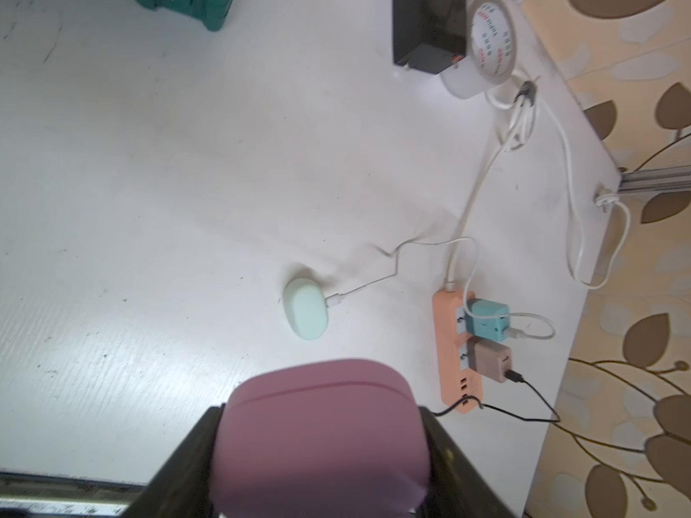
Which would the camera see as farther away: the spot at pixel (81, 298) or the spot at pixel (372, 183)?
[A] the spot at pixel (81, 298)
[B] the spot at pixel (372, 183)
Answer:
B
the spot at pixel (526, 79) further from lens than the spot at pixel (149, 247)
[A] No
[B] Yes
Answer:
B
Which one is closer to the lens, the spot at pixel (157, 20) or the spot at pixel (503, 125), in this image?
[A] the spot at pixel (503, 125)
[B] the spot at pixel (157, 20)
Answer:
B
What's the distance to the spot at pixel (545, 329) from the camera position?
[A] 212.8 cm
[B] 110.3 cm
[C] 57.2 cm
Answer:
C
